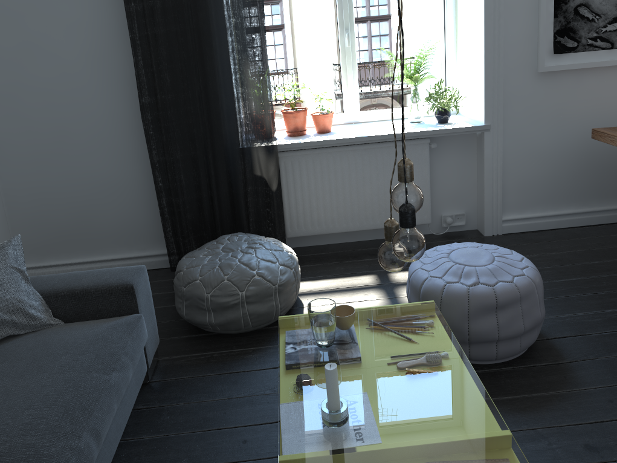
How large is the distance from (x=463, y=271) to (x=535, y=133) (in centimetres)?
157

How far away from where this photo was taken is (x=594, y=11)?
10.4 ft

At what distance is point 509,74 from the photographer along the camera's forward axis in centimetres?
329

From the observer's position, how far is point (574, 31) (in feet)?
10.5

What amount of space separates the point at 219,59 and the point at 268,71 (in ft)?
0.97

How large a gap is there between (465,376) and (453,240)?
674 cm

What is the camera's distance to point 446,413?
981cm

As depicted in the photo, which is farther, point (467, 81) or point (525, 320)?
point (467, 81)

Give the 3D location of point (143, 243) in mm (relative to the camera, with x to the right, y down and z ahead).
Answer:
(-1091, 75, 3555)

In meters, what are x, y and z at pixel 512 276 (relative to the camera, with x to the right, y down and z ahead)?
(0.87, 0.19, 2.31)

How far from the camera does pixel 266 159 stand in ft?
10.6

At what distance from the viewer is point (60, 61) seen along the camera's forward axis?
312cm

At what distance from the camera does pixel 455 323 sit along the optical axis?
7.46ft

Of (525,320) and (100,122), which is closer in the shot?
(525,320)

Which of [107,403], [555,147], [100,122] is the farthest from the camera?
[555,147]

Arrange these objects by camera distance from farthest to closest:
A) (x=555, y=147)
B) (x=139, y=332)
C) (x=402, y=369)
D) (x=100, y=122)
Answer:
(x=402, y=369) → (x=555, y=147) → (x=100, y=122) → (x=139, y=332)

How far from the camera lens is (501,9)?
3.12m

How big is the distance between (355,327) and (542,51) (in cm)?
843

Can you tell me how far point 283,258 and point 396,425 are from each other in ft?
27.6

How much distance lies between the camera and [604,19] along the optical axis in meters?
3.19

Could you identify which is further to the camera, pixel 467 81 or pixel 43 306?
pixel 467 81

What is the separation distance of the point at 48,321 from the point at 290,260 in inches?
45.6

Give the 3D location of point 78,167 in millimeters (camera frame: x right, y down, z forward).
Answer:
(-1456, -403, 3351)
